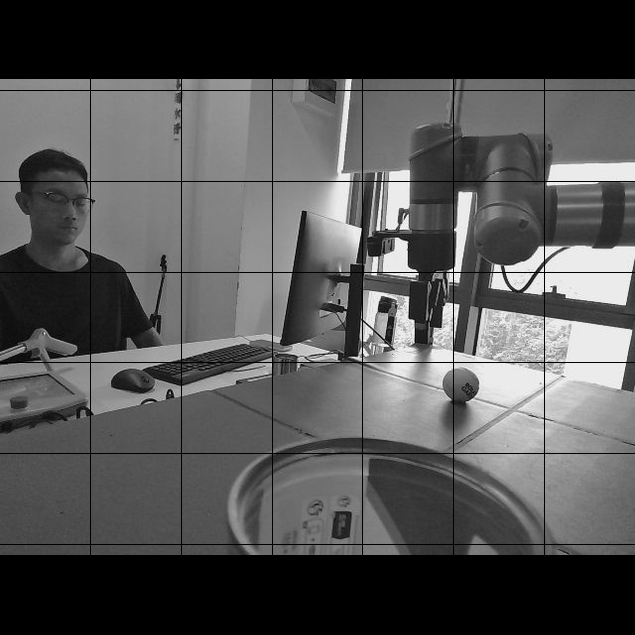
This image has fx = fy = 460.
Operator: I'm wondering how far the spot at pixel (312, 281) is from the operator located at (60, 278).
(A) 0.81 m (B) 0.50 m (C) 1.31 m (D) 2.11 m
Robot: (A)
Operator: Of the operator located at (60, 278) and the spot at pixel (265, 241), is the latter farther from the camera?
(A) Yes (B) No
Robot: (A)
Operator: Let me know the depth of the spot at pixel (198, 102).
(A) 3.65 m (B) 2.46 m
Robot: (B)
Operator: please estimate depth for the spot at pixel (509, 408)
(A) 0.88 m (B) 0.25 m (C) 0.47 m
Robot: (A)
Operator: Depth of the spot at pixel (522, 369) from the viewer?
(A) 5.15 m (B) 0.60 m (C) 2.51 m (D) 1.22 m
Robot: (D)
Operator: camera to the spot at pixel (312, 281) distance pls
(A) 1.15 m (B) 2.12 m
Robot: (A)
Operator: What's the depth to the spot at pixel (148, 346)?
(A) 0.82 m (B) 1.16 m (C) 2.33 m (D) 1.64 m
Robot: (D)
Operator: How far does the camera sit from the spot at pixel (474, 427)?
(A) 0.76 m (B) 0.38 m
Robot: (A)
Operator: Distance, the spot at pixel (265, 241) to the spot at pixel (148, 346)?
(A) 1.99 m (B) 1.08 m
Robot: (B)
